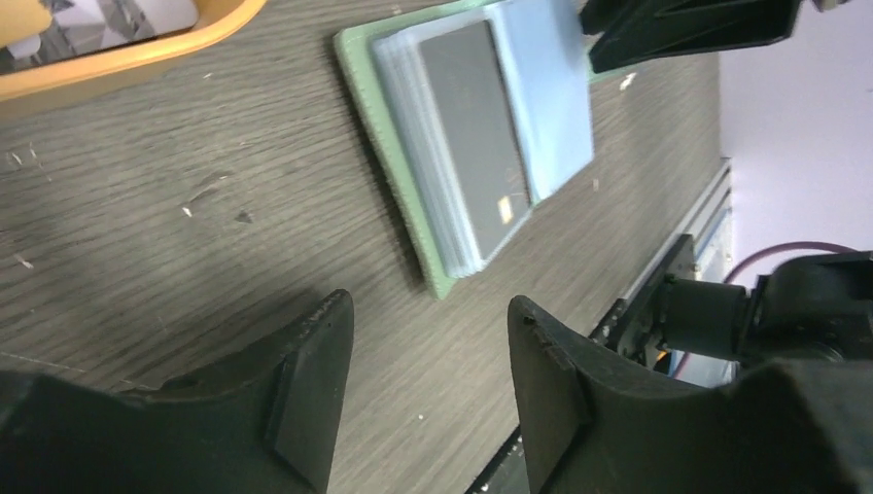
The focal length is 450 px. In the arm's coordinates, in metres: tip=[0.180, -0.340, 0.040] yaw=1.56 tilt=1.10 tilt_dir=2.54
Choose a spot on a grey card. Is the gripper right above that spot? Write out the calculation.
Grey card: pixel (459, 54)
Spot straight below the gripper: (376, 295)
Gap right in the picture ≈ 0.023 m
Gap up in the picture ≈ 0.091 m
Picture right, in the arm's axes = (cos(yaw), sin(yaw)) = (cos(1.56), sin(1.56)) = (0.011, 1.000)
Picture up, in the arm's axes = (-sin(yaw), cos(yaw)) = (-1.000, 0.011)
Move = gap right · picture right + gap up · picture up = 0.023 · (0.011, 1.000) + 0.091 · (-1.000, 0.011) = (-0.091, 0.024) m
Goal = tip + move = (0.180, -0.340) + (-0.091, 0.024) = (0.089, -0.316) m
Length of the move = √((-0.091)² + 0.024²) = 0.094 m
Lined up (within 0.02 m)? 0.094 ≥ 0.02, so no
